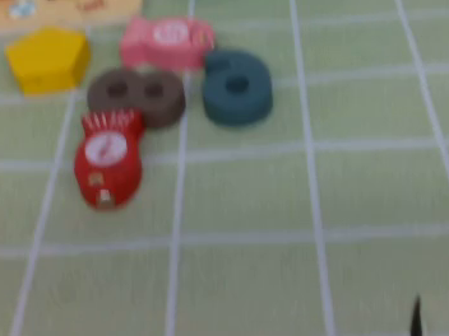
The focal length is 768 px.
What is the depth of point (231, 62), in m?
0.308
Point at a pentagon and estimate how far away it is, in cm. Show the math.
Position in the image: (49, 56)
Opposite edges: (9, 66), (91, 53)
Size in pixels = sqrt((91 - 9)**2 + (66 - 53)**2) = 83 px
Physical size ~ 3.5 cm
Depth = focal length * physical size / size in pixels = 768 * 3.5 / 83 = 32.4 cm
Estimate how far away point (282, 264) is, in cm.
25.0
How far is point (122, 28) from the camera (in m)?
0.349
